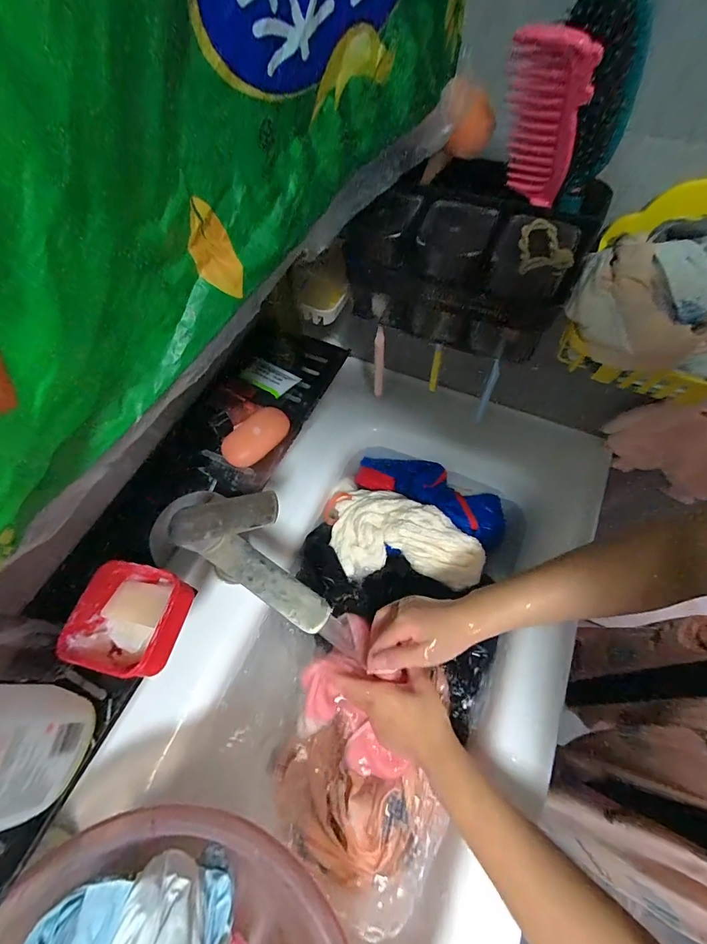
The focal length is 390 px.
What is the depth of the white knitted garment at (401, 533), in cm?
56.7
